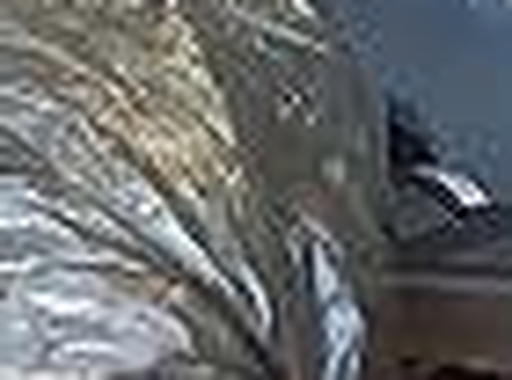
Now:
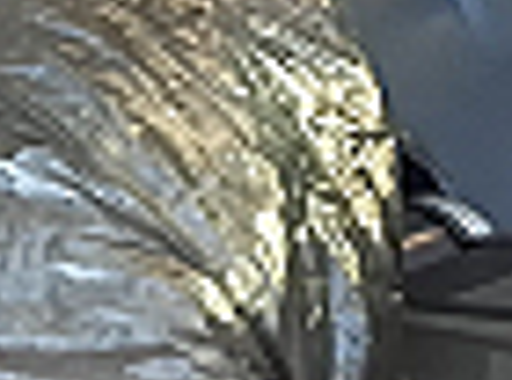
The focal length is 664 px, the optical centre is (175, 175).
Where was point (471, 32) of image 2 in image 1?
[468, 4]
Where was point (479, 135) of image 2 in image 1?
[475, 107]
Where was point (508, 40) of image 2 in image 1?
[505, 11]
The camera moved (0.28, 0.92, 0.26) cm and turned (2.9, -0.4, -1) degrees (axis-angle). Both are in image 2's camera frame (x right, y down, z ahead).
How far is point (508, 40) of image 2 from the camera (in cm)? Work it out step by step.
In image 1: (505, 11)
Lens distortion: small
Without the rotation = (505, 11) rotated by (-2.9, 0.4, 1) degrees = (510, 51)
Disparity in y = 51 − 40 = 11 px
Pixels from centre = 51 − 175 = -124 px
Depth = (focal length × move down − pixels from centre × move ahead) / disparity = (664 × 0.92 − (-124) × 0.26) / 11 = (610.88 − (-32.24)) / 11 = 643.12 / 11 = 58.5 cm
